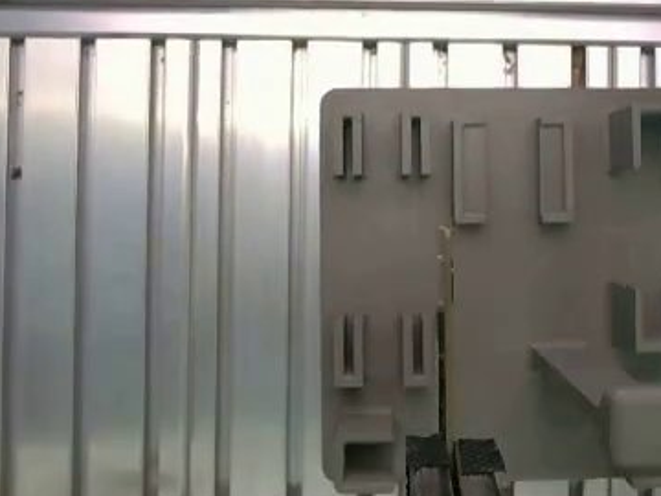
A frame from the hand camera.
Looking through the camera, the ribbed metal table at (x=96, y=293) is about 42.3 centimeters away.
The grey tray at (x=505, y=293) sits 39.9 centimeters from the camera.
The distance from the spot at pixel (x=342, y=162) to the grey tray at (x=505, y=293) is 11.6 centimeters.
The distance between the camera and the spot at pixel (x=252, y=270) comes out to 41.7 centimeters.
